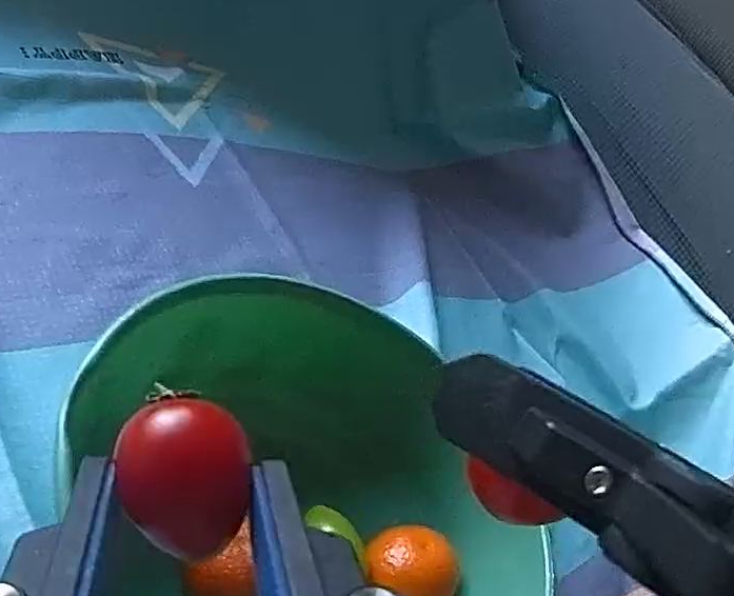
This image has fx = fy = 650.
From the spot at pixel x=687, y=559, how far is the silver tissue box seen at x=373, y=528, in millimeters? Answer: Not in frame.
Give the depth of the green bowl seen at x=275, y=336 relative to the camera. In millimeters, please. Answer: 292 mm.
Locate a red tomato with one point. Answer: x=182, y=473
How long would a straight line from the spot at pixel x=463, y=143 to the spot at pixel x=330, y=396 be, in millimeters? Answer: 409 mm.
please estimate depth for the spot at pixel x=575, y=74
In millimeters, please. Answer: 717 mm.
